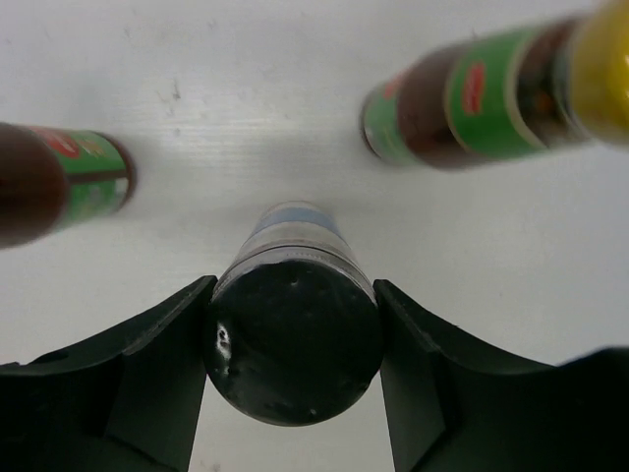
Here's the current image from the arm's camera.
Question: What's the length of the vector from the white-blue cylinder at 295,339 to the yellow cap at 601,74?
Answer: 9.4 cm

Question: Let me know the depth of the yellow cap at 601,74.
Answer: 7.2 cm

Question: How far does the camera sit from the point at 140,323?
Answer: 9.5 cm

Question: What's the distance from my viewpoint to the white-blue cylinder at 295,339?
Answer: 11.2 cm

